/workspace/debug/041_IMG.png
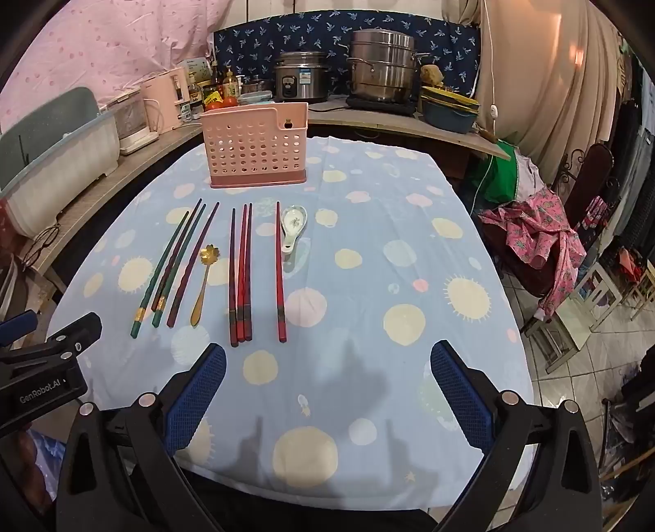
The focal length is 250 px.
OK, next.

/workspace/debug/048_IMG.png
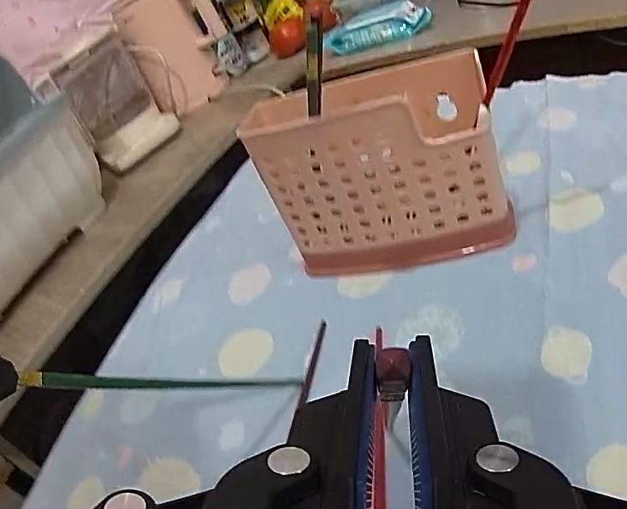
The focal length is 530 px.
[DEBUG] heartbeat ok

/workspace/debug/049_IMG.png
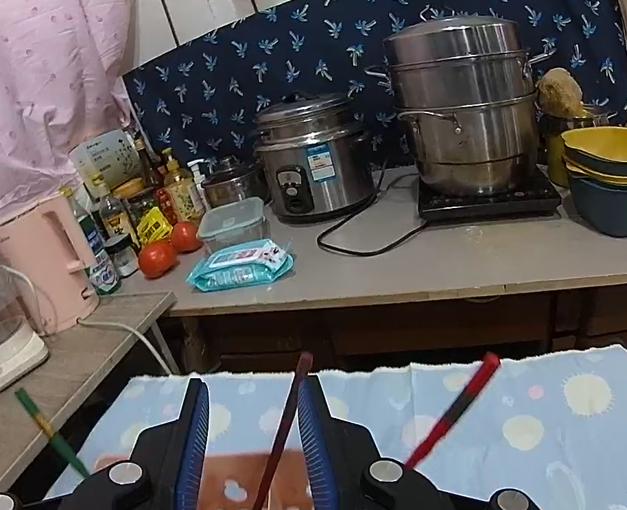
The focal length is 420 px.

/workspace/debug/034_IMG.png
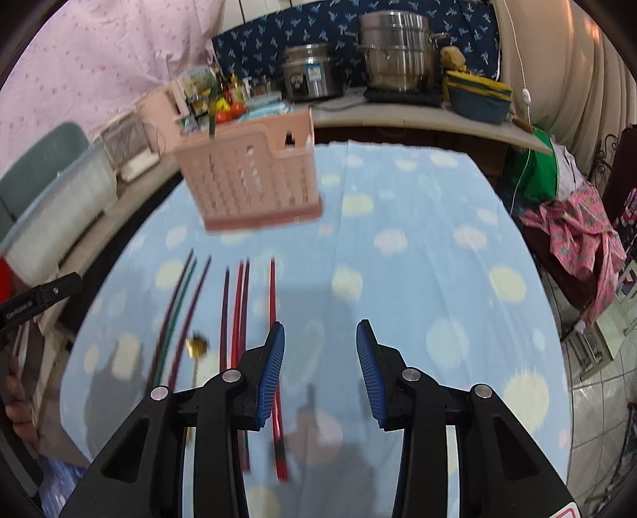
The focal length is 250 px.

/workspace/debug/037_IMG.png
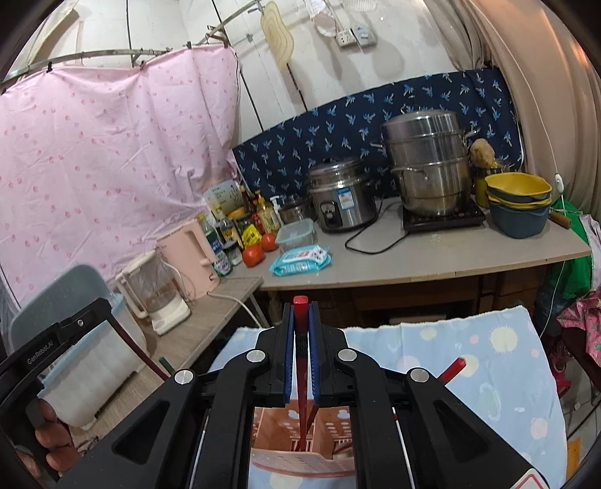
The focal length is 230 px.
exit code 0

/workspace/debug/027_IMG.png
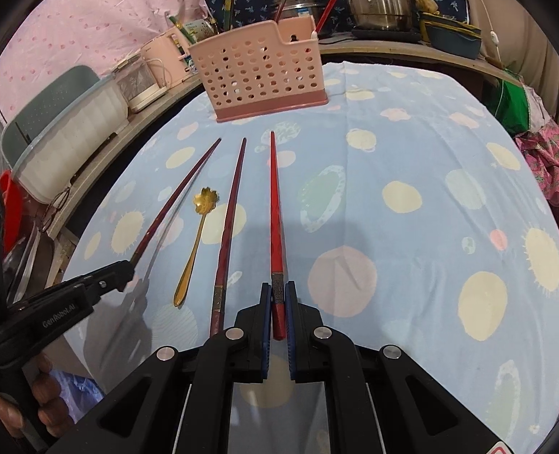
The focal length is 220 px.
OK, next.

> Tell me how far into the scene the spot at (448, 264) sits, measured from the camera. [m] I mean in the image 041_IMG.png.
0.314 m.
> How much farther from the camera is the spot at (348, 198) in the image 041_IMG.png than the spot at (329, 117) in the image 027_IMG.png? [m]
0.149 m.
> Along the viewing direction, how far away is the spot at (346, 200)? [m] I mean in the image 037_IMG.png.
0.810 m.
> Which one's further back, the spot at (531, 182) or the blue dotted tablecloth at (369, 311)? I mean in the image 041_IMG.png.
The spot at (531, 182).
